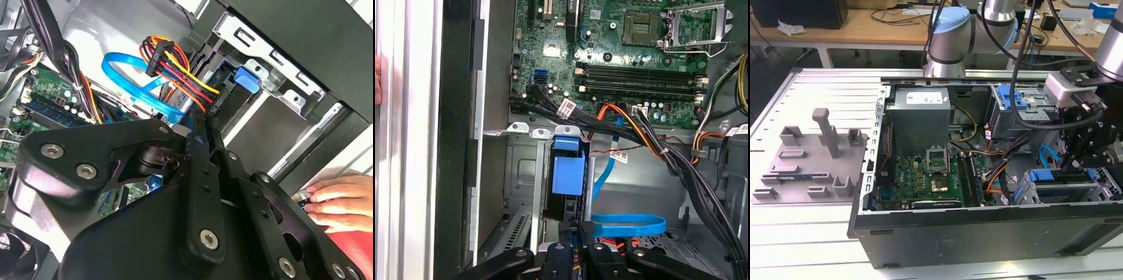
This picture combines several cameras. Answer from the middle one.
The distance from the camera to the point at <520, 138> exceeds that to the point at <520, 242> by 3.1 inches.
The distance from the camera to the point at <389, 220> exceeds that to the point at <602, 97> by 1.7 inches.
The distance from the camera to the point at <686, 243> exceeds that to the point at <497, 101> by 2.3 inches.
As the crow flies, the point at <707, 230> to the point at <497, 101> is 10.9 inches.
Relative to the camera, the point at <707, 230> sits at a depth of 10.5 inches.
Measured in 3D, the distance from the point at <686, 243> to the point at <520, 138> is 10.1 inches.
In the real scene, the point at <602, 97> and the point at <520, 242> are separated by 7.6 inches, point to point.
